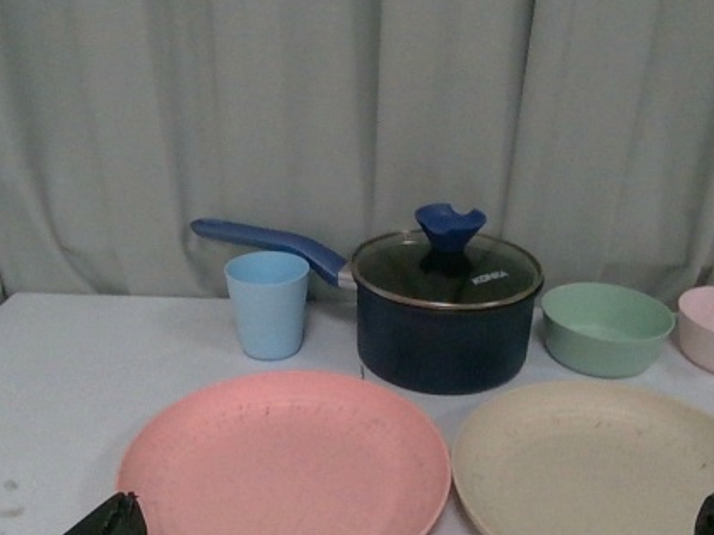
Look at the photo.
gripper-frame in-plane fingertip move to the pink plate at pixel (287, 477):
left by 0.047 m; down by 0.250 m
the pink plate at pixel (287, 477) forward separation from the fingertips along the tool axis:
0.303 m
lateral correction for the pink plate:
left by 0.047 m
